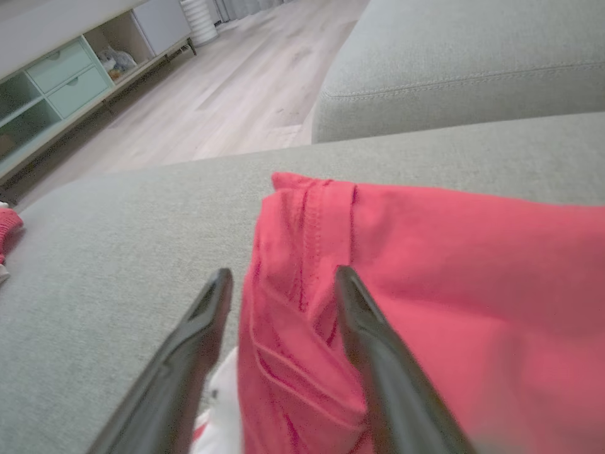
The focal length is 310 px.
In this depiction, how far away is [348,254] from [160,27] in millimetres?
2859

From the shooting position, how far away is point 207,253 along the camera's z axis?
0.21 m

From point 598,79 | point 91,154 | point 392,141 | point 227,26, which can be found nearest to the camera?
point 392,141

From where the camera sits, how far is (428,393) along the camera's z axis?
0.06 metres

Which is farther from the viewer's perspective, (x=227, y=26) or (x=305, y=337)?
(x=227, y=26)

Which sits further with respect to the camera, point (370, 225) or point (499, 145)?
point (499, 145)

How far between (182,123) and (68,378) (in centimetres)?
160.5

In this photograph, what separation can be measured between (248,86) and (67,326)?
168.9cm

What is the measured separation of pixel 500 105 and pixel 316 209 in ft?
1.19

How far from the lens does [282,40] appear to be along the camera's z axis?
84.35 inches

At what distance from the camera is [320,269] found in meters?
0.12

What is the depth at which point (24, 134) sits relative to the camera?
1.70 meters

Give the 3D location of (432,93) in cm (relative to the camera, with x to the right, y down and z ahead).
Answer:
(15.8, -16.3, 40.4)

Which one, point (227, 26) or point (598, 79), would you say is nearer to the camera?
point (598, 79)

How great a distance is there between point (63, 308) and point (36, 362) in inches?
1.66

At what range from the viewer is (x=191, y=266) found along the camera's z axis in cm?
20.0

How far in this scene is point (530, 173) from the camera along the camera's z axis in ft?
0.61

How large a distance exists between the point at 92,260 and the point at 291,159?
7.50 inches

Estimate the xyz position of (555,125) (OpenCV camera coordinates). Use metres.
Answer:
(0.172, -0.069, 0.224)

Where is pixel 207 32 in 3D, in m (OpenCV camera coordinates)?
(-0.856, -1.736, 2.833)

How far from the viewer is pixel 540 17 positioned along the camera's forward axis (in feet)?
1.28

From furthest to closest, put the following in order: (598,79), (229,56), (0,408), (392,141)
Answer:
(229,56) → (598,79) → (392,141) → (0,408)

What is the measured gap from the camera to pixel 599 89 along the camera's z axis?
13.45 inches
